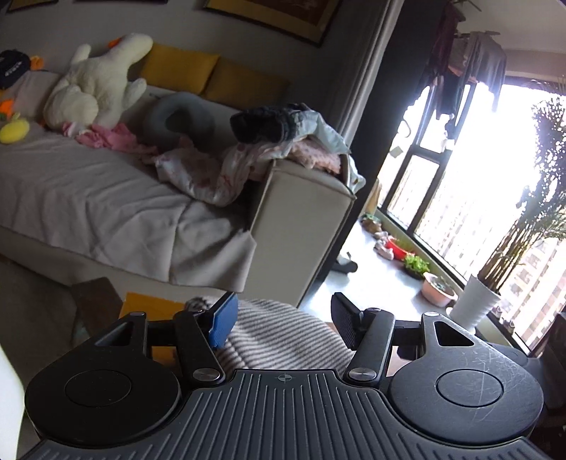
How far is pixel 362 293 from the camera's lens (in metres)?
1.62

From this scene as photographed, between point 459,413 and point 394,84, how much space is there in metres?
1.35

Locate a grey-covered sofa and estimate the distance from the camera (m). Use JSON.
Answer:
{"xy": [88, 198], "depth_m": 0.562}

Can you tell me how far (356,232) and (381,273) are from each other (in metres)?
0.83

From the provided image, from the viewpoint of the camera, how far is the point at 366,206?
165.4 cm

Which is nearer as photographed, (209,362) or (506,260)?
(209,362)

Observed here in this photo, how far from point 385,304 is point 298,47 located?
5.427 feet

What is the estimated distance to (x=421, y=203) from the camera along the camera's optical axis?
108.67 inches

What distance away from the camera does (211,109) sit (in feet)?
3.40

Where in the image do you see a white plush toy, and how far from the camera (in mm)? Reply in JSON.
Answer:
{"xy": [99, 85], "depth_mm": 801}

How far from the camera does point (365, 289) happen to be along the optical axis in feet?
5.56

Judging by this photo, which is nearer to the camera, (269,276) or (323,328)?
(323,328)

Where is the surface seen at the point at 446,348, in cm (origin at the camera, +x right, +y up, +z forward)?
(5.2, -3.6, 6.6)

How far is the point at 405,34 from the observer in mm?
912

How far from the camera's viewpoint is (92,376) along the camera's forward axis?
49 millimetres

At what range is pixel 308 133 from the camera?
65.4 cm

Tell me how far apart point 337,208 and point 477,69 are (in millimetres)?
2003

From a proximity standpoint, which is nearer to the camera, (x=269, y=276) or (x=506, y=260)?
(x=269, y=276)

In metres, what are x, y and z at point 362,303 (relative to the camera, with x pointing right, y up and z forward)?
(0.483, -0.425, 1.525)
